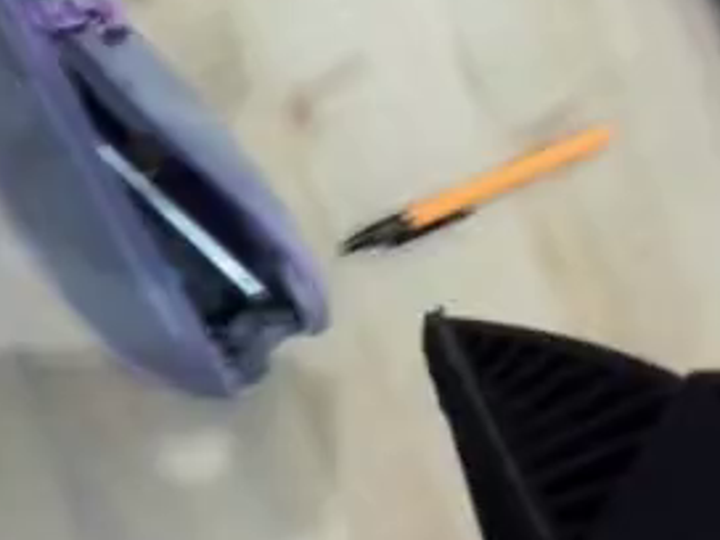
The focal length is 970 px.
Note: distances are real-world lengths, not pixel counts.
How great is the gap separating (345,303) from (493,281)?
7.5 centimetres

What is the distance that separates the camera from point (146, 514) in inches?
16.64

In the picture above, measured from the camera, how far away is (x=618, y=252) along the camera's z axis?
0.503 meters

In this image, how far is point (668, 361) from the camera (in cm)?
51.2

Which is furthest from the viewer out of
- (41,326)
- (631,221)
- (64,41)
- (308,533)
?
(631,221)

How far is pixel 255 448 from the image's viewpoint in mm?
440

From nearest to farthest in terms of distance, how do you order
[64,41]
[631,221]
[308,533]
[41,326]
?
[64,41] → [41,326] → [308,533] → [631,221]

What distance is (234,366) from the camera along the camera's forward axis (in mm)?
378

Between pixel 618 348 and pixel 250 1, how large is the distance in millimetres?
246

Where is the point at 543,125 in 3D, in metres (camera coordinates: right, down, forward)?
(0.087, -0.070, 0.490)

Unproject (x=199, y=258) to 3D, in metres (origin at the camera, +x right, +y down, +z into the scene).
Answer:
(-0.064, -0.005, 0.381)

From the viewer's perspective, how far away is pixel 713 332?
0.522 m

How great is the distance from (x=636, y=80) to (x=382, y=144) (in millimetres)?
137

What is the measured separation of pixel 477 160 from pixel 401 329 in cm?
8.9

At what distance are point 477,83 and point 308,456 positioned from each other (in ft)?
0.638

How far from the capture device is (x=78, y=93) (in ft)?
1.107

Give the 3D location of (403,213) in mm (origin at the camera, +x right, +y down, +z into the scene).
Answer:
(19, -27, 460)

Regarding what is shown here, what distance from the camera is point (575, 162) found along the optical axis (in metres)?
0.495

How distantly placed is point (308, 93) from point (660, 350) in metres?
0.218

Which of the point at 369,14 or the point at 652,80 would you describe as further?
the point at 652,80

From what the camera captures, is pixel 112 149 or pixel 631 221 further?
pixel 631 221

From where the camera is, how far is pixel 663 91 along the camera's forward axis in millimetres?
512

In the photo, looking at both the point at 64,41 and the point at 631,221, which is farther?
the point at 631,221
